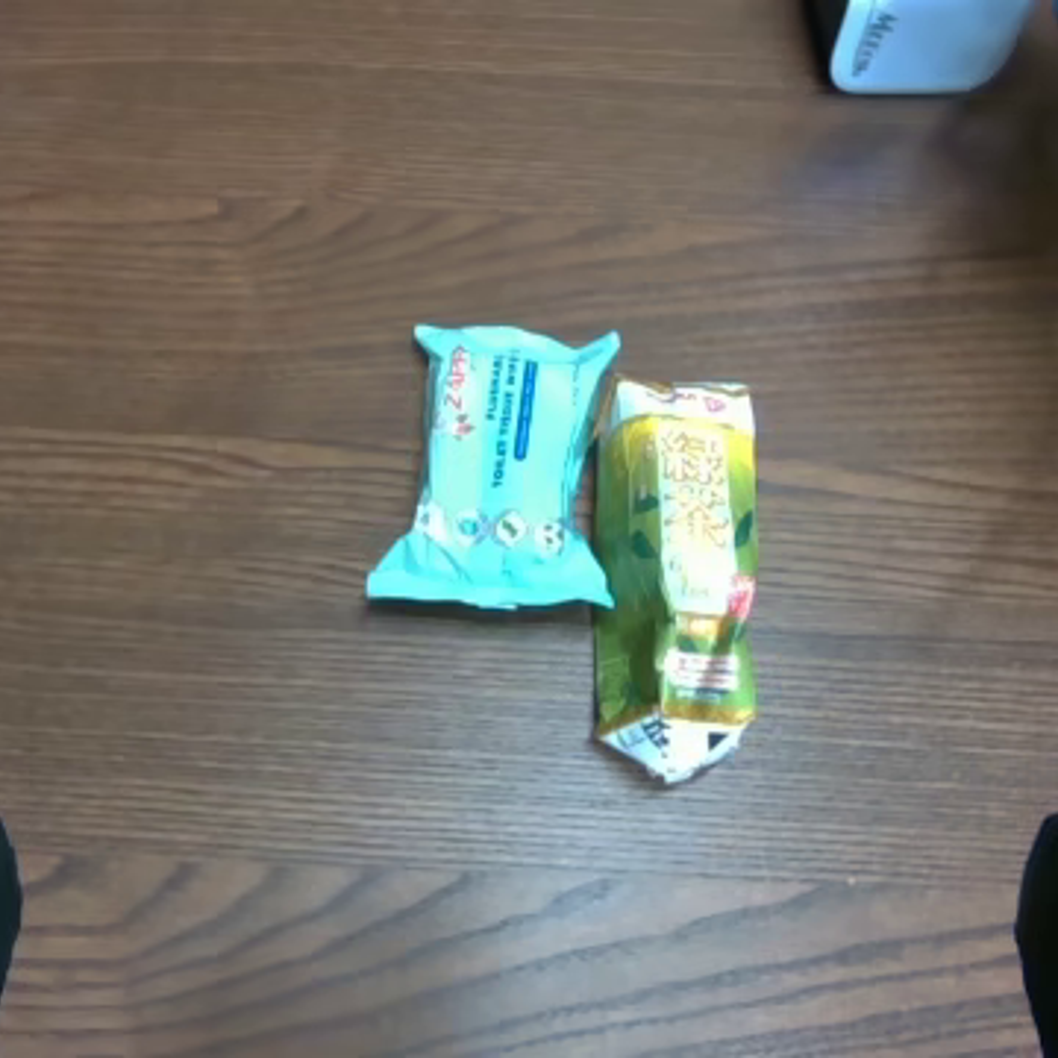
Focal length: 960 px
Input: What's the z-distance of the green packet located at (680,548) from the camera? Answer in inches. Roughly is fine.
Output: 13 inches
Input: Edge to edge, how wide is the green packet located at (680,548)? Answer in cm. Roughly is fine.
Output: 5 centimeters
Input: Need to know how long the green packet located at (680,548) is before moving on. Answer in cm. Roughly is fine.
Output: 14 centimeters
